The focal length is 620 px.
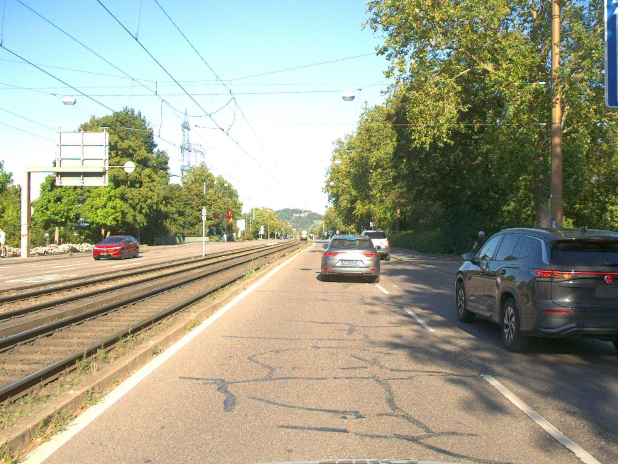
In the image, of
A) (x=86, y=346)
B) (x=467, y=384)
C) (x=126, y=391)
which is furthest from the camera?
(x=86, y=346)

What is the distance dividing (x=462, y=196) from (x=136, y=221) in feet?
161

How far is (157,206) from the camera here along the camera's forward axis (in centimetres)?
7387

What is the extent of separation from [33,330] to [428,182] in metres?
32.0

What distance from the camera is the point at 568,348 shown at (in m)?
7.58

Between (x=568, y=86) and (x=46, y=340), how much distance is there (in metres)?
23.6

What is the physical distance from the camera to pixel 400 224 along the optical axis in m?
76.6

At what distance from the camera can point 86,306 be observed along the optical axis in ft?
46.0

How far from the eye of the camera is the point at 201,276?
2603cm

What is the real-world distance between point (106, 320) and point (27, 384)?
6.24 metres

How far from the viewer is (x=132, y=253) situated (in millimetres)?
43386

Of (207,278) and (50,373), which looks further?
(207,278)

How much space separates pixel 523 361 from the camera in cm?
769

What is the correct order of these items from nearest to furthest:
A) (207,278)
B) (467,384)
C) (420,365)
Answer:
(467,384) < (420,365) < (207,278)

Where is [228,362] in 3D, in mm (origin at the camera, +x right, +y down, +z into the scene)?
(-955, 1483, 7515)

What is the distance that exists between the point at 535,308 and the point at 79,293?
48.6ft

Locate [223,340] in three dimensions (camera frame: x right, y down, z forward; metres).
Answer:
(-1.22, 1.47, 9.00)

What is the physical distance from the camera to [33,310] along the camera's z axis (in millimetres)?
13597

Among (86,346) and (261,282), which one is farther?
(261,282)

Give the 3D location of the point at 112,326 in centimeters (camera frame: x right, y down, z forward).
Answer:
(-375, 172, 1214)

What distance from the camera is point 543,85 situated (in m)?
24.8

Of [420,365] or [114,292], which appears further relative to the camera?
[114,292]

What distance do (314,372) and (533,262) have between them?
127 inches
